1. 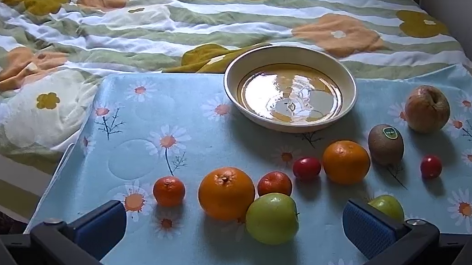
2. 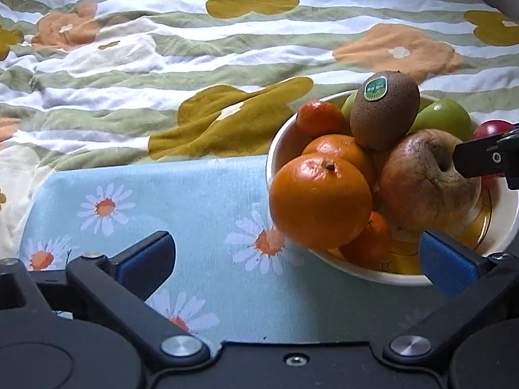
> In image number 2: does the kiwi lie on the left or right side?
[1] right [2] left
[1] right
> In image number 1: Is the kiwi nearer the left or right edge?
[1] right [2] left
[1] right
